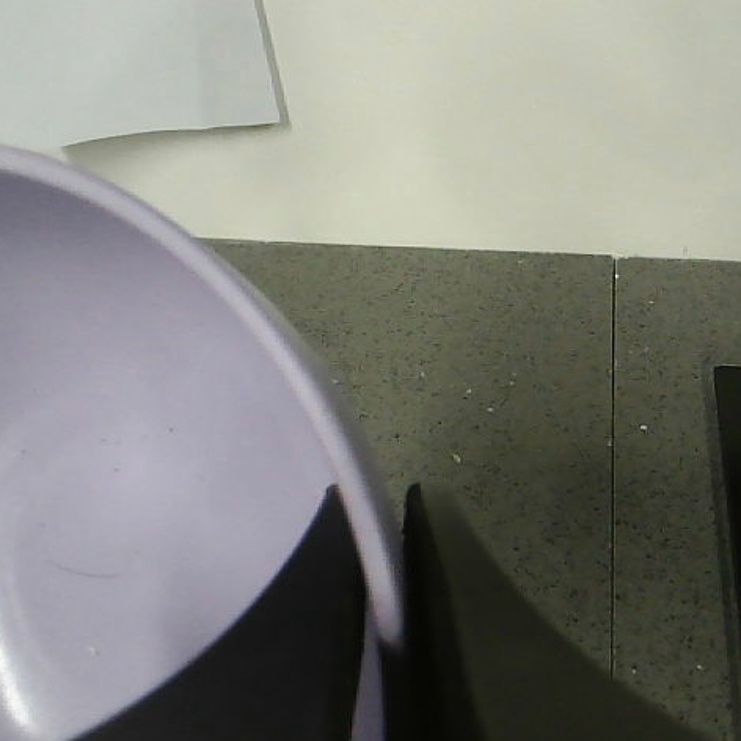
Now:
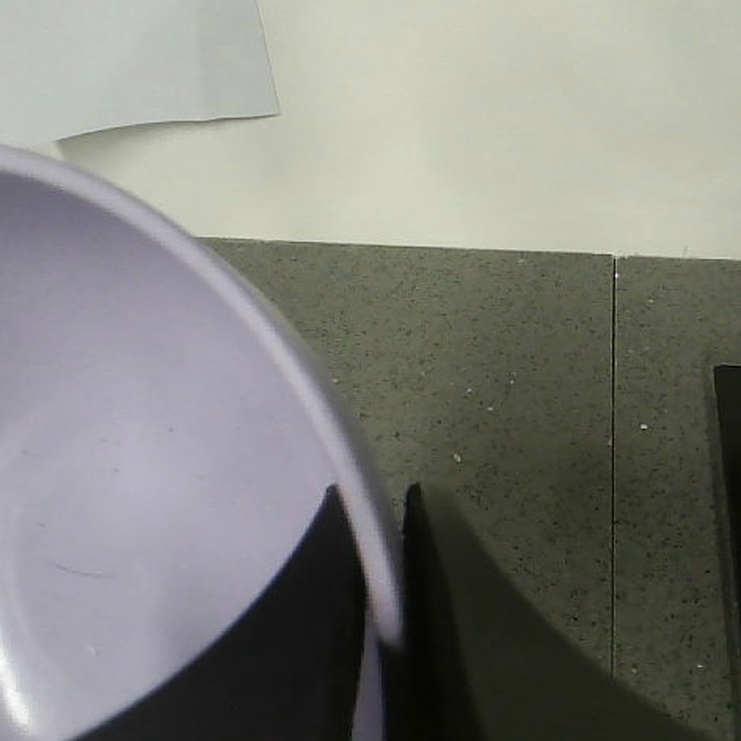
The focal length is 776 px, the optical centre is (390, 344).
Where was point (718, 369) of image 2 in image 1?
[718, 370]
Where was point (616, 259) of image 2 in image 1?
[615, 260]
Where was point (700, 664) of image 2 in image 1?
[700, 665]
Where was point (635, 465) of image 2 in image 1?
[634, 466]
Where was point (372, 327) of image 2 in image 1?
[373, 328]
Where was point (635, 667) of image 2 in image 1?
[634, 668]
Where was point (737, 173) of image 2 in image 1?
[736, 174]
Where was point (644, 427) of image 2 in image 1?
[643, 428]
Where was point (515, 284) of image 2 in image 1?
[515, 286]
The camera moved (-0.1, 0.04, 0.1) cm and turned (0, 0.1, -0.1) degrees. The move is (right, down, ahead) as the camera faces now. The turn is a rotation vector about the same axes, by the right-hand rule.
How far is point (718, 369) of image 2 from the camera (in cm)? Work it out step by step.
Same point in image 1: (718, 370)
Lens distortion: small
Corrected for the turn = (718, 370) rotated by (0, -0.1, 0.1) degrees = (716, 371)
Shift in x = 716 − 718 = -2 px, too small to triangulate
Depth by eye ≈ 48.7 cm
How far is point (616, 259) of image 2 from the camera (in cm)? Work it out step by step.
Same point in image 1: (615, 260)
Lens distortion: small
Corrected for the turn = (615, 260) rotated by (0, -0.1, 0.1) degrees = (614, 260)
Shift in x = 614 − 616 = -2 px, too small to triangulate
Depth by eye ≈ 57.0 cm
